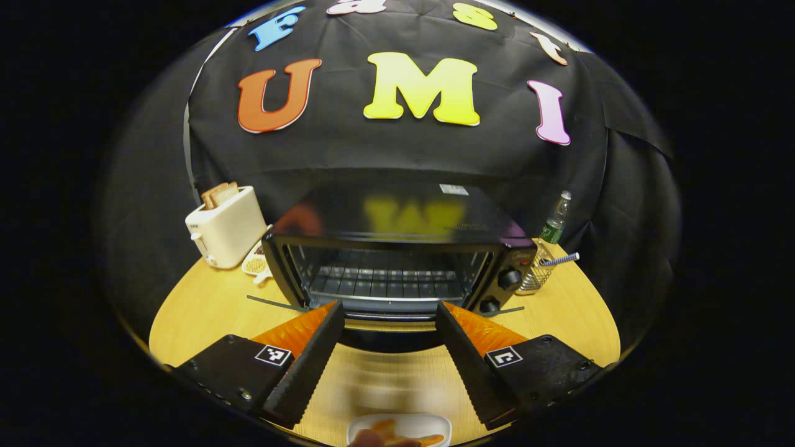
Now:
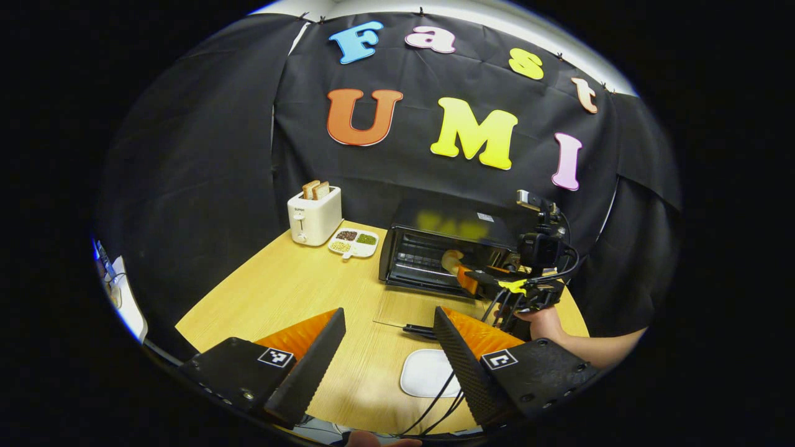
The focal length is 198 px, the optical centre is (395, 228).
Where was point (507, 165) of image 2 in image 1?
[474, 120]
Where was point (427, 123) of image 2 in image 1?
[356, 85]
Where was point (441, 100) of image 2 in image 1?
[371, 57]
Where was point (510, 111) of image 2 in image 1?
[464, 59]
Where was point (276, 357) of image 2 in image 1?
on the gripper
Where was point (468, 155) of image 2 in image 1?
[418, 113]
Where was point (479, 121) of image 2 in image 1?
[426, 72]
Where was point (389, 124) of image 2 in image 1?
[306, 96]
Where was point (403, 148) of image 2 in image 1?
[329, 121]
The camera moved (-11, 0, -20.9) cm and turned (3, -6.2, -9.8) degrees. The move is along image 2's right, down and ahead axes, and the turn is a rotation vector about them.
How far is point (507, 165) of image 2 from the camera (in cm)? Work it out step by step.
Same point in image 1: (474, 120)
Lens distortion: too large to triangulate
Estimated depth ~ 66.6 cm
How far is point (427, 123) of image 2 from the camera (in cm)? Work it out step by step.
Same point in image 1: (356, 85)
Lens distortion: too large to triangulate
Estimated depth ~ 64.7 cm
